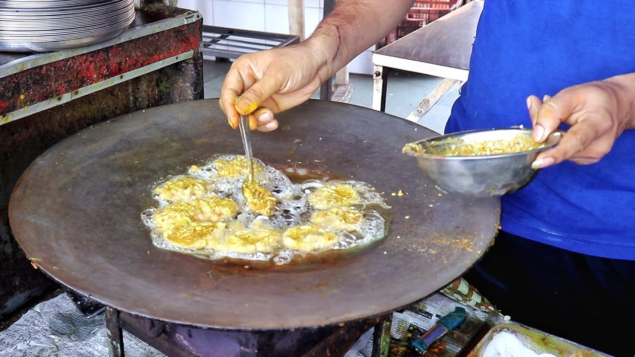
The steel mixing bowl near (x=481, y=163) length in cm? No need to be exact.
17
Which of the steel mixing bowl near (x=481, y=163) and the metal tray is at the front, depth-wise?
steel mixing bowl
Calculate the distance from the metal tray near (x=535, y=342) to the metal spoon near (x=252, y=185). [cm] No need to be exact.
41
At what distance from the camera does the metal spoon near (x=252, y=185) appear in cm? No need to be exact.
114
